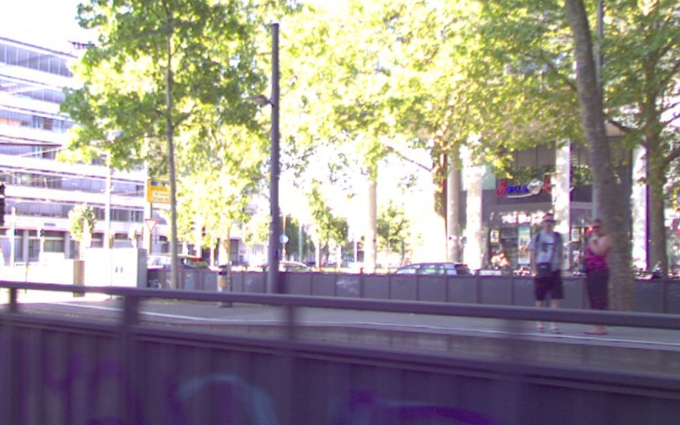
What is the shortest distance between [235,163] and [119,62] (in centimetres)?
2127

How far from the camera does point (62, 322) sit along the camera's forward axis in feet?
57.7

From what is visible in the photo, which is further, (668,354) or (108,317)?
(108,317)

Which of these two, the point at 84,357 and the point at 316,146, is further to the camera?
the point at 316,146

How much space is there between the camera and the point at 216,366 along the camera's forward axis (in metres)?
10.8

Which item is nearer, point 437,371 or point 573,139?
point 437,371

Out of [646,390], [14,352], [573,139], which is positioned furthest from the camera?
[573,139]

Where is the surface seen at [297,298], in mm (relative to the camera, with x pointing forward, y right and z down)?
(20387, -1088, 2050)

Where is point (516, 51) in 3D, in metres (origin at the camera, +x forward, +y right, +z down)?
(30.55, 6.08, -5.52)

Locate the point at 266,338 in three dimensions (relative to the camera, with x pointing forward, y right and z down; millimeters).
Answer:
(14851, -1338, 2197)

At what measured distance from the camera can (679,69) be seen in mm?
32120

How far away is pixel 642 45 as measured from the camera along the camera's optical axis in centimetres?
3011

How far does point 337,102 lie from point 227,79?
1085cm

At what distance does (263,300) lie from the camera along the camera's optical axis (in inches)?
824

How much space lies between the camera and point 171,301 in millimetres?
21689

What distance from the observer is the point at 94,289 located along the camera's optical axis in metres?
2.97

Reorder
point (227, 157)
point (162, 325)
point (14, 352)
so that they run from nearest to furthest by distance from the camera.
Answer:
point (14, 352) < point (162, 325) < point (227, 157)

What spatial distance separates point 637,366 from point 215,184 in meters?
34.9

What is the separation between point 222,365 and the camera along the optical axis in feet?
36.2

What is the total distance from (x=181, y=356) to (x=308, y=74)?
23466 mm

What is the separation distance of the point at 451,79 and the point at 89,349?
70.5 ft

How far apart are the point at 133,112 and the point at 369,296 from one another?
739cm

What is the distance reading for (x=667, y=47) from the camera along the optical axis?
33552 mm
